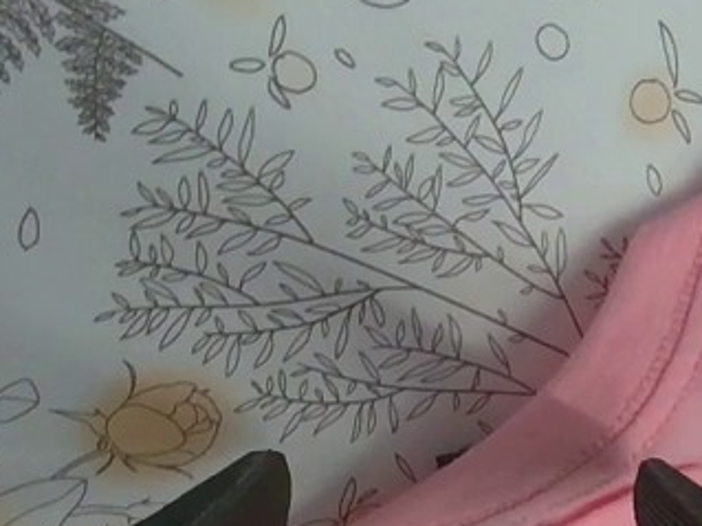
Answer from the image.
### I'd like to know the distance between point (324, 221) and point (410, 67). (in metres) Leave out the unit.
0.030

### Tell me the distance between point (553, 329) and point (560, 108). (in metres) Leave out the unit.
0.041

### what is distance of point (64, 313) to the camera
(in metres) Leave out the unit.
0.149

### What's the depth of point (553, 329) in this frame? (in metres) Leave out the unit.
0.165

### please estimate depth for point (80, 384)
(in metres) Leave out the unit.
0.152

